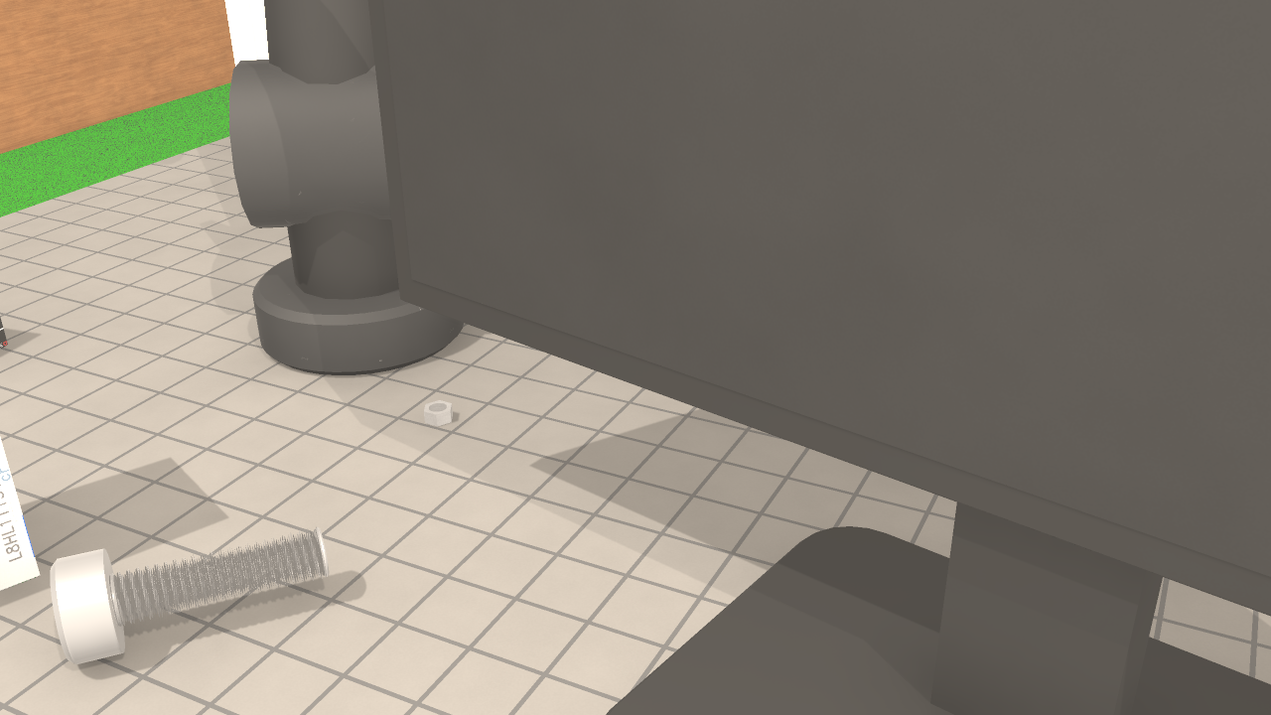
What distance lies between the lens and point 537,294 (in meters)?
0.423

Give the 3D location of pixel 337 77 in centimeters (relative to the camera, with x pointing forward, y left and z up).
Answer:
(58.6, 14.7, 13.8)

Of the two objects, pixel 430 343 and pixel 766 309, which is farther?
pixel 430 343

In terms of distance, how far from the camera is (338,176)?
1.927 feet

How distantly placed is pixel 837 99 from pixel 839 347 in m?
0.072

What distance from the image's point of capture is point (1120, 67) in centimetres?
27.1

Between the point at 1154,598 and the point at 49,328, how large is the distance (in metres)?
0.598

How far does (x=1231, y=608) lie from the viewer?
447mm

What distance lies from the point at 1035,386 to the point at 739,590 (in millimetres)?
180

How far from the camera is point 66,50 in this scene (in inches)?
154.42

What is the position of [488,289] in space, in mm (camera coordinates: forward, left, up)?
(439, 54, 25)

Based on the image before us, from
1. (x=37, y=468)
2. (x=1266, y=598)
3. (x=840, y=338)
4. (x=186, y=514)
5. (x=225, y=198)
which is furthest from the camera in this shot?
(x=225, y=198)

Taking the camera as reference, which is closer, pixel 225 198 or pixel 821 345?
pixel 821 345

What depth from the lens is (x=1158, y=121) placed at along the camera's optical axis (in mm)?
270

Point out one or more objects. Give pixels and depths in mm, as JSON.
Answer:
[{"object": "nut", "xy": [438, 413], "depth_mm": 573}]

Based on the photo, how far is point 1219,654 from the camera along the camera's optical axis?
423 millimetres

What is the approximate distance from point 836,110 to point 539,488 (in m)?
0.258

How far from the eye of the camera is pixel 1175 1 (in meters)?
0.259
